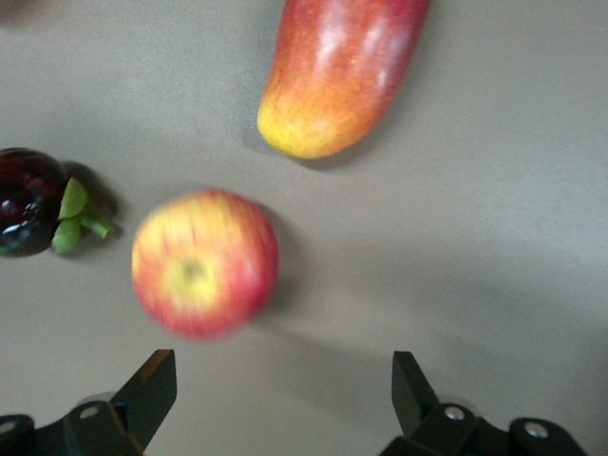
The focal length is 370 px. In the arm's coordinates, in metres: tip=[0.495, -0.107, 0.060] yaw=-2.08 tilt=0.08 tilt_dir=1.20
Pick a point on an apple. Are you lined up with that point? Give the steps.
Apple: at (205, 256)
Where the gripper would land: (299, 319)
Error right in the picture ≈ -0.035 m
Error up in the picture ≈ 0.052 m
Picture right, in the arm's axes = (cos(yaw), sin(yaw)) = (cos(-2.08), sin(-2.08)) = (-0.487, -0.873)
Picture up, in the arm's axes = (-sin(yaw), cos(yaw)) = (0.873, -0.487)
Move = error right · picture right + error up · picture up = -0.035 · (-0.487, -0.873) + 0.052 · (0.873, -0.487) = (0.062, 0.005) m
New position = tip + move = (0.495, -0.107) + (0.062, 0.005) = (0.557, -0.102) m
Length of the move = √(0.062² + 0.005²) = 0.062 m
Lined up (within 0.02 m)? 0.062 ≥ 0.02, so no
